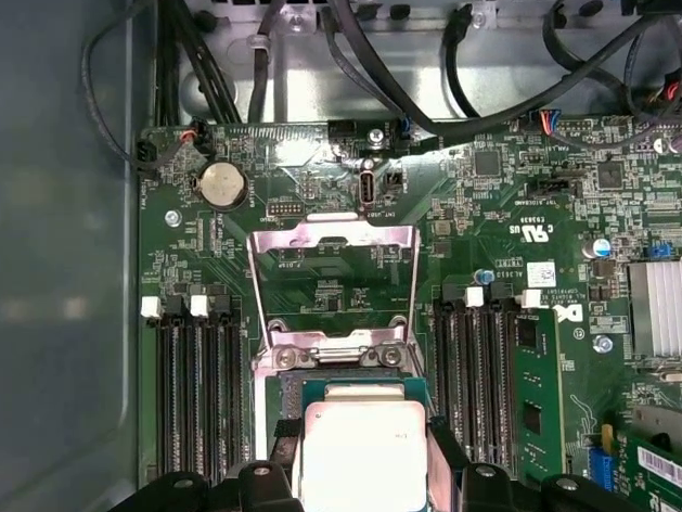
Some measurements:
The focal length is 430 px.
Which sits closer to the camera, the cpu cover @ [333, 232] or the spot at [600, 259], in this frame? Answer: the cpu cover @ [333, 232]
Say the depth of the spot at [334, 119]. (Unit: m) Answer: 0.199 metres
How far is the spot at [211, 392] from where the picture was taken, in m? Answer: 0.189 metres
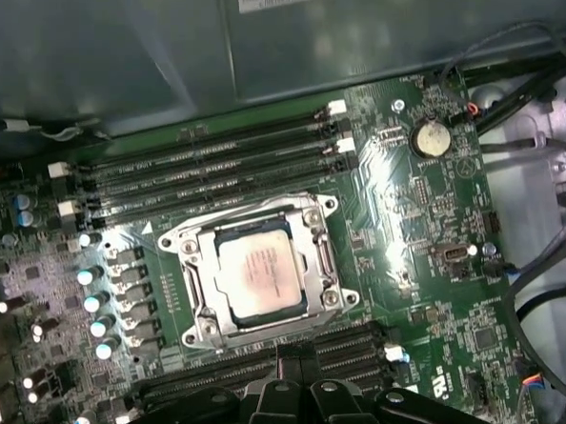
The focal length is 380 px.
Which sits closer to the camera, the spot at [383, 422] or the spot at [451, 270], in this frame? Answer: the spot at [383, 422]
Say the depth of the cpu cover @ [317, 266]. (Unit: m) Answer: 0.211 metres
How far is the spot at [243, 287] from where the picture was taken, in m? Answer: 0.206 metres
